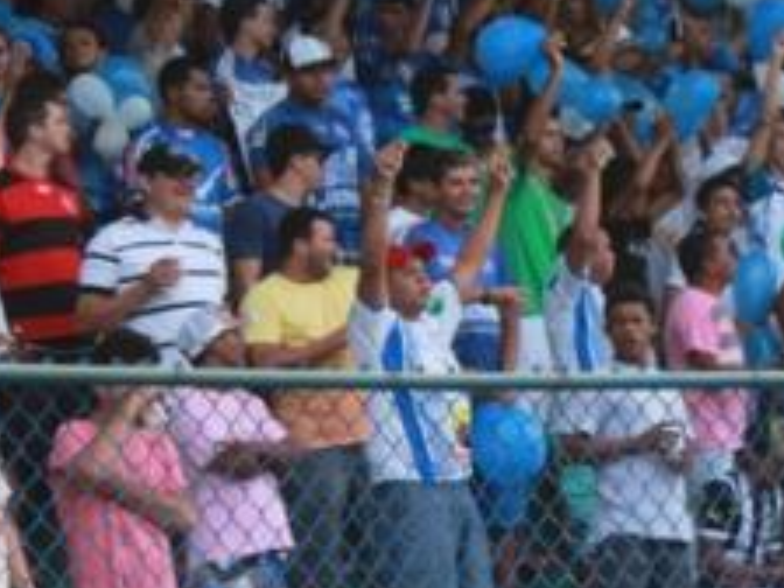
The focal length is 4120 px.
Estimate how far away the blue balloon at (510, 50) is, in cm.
1436.7
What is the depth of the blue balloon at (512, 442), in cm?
933.6
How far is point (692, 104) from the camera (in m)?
14.91
